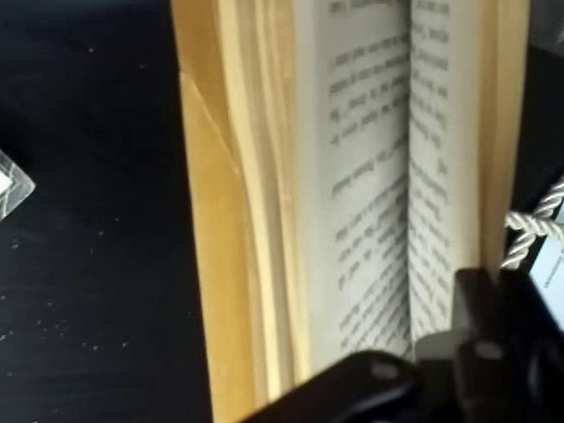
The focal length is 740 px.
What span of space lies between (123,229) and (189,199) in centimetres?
3.6

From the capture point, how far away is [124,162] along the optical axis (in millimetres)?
361

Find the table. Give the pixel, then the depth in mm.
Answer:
(95, 298), 369 mm

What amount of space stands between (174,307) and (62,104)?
116mm

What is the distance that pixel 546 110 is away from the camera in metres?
0.498

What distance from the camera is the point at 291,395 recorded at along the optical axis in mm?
113

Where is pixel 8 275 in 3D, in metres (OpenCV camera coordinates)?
(-0.122, 0.029, 0.346)

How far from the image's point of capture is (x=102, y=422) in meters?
0.384

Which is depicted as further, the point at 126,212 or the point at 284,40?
the point at 126,212

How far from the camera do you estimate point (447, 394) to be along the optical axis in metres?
0.120

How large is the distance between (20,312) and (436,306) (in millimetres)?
222

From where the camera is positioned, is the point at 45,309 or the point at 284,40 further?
the point at 45,309

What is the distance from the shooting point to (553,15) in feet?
3.011

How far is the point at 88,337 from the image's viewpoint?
371 millimetres

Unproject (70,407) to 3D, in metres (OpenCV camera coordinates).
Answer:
(-0.104, 0.097, 0.374)

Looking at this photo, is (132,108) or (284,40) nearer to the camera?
(284,40)

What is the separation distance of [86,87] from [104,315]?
0.110 m

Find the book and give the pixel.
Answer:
[348,107]

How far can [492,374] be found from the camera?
11.6 cm
